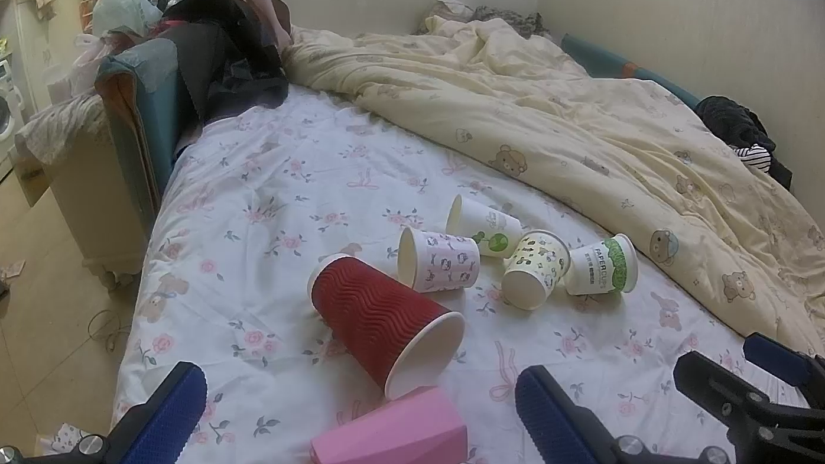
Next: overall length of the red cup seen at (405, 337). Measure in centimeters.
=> 13.4
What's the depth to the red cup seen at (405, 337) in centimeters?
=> 24.4
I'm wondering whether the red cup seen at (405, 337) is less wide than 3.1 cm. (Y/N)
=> N
